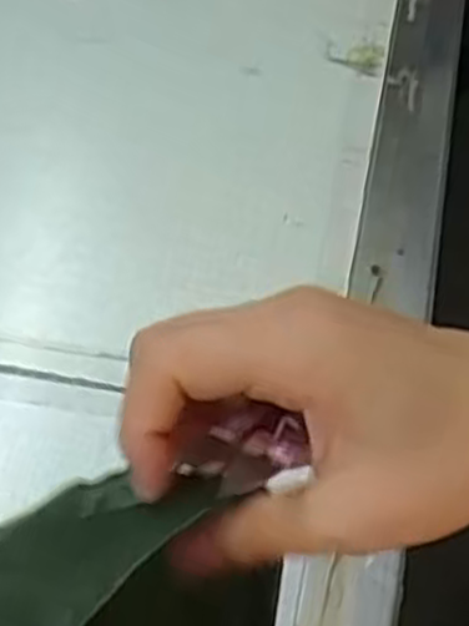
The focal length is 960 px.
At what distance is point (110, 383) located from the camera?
55.6cm

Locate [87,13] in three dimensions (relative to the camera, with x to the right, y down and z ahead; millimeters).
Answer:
(-116, -234, 772)

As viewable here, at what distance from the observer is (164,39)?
0.764 meters

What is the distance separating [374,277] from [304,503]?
0.379 meters

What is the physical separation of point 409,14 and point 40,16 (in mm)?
284

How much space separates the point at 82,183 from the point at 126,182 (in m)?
0.029

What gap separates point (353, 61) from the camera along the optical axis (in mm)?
738

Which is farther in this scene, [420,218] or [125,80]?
[125,80]

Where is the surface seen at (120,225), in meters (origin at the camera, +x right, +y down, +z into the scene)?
(-0.075, -0.057, 0.635)

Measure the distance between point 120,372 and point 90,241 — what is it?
10.7cm

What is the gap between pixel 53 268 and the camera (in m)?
0.611

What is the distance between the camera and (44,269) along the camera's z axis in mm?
611

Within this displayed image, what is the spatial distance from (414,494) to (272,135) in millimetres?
478

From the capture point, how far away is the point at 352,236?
0.631 m

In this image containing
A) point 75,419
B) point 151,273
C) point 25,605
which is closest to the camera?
point 25,605

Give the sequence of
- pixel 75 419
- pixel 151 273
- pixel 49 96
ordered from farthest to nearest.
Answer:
pixel 49 96
pixel 151 273
pixel 75 419

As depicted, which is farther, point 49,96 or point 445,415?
point 49,96

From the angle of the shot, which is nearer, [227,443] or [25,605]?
[25,605]

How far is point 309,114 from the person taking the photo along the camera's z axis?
2.307ft

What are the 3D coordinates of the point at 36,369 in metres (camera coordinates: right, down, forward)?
(-0.117, 0.034, 0.561)

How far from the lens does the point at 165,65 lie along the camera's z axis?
0.736 metres

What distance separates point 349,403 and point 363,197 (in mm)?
421

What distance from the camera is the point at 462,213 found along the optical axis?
5.445ft
